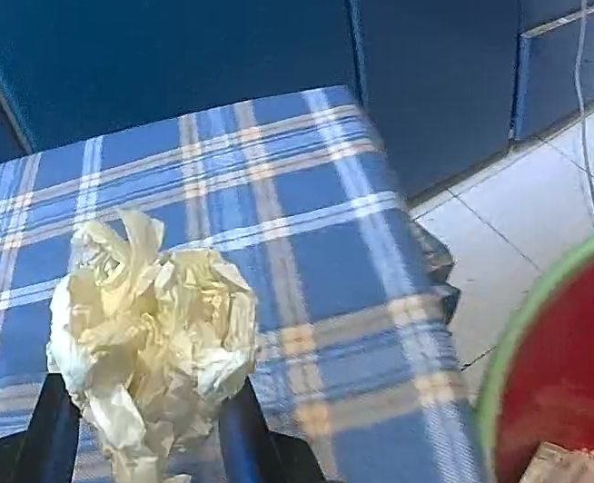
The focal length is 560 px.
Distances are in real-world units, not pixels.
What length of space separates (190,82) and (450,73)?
0.468 metres

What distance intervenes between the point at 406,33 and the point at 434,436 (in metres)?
0.725

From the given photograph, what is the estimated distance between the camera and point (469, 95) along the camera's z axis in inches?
37.62

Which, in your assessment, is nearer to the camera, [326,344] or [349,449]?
[349,449]

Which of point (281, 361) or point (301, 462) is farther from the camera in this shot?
point (281, 361)

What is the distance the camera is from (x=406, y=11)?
774 millimetres

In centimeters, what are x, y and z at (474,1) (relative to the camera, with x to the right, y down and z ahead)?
(31.3, -38.4, 83.1)

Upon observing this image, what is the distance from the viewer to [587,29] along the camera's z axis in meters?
1.031

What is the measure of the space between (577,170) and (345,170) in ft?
3.228

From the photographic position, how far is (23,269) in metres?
0.283

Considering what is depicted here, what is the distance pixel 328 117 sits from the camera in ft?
1.121

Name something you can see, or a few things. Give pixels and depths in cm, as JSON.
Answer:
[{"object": "crumpled cream paper ball", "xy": [155, 339], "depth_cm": 11.4}]

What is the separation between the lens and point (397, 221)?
271mm

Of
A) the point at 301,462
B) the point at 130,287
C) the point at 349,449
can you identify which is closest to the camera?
the point at 301,462

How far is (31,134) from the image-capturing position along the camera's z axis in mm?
586

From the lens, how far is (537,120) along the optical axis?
43.55 inches

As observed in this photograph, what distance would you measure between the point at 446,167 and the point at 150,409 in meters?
1.000

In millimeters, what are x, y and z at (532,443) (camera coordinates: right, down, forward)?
(186, 146, 376)
